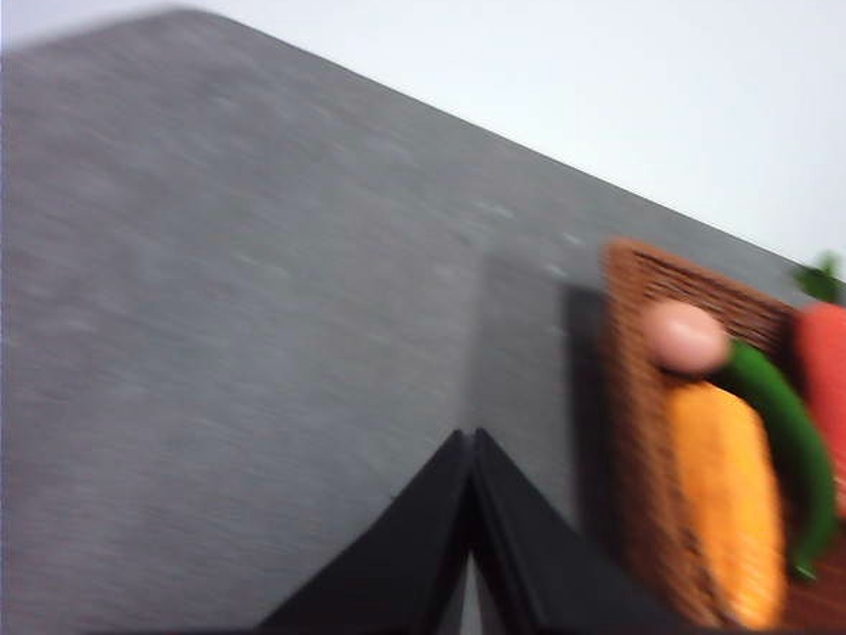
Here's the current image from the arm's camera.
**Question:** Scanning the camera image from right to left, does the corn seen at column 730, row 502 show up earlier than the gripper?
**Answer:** yes

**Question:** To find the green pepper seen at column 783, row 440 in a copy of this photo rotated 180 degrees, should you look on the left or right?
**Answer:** left

